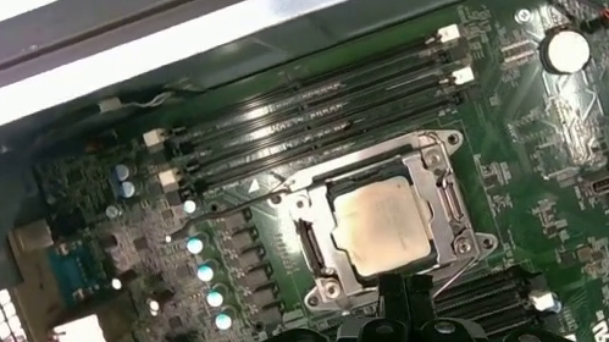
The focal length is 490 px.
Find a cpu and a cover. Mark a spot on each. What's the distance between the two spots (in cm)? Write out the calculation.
Cpu: at (383, 227), depth ~ 23.8 cm
Cover: at (400, 165), depth ~ 24.0 cm
Difference across the image ~ 3.2 cm
Depth difference = 24.0 - 23.8 = 0.2 cm
Straight-line distance = sqrt(difference across the image**2 + depth difference**2) = sqrt(3.2**2 + 0.2**2) = 3.2 cm
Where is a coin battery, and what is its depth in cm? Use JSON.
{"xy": [565, 49], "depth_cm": 23.5}
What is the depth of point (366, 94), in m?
0.241
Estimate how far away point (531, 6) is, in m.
0.239
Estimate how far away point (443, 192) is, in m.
0.238
